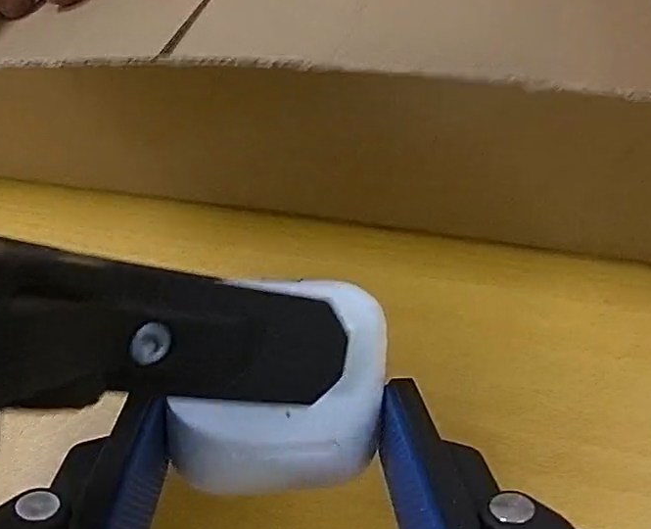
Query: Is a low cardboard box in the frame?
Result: yes
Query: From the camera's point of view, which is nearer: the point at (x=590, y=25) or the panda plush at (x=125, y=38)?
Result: panda plush not found
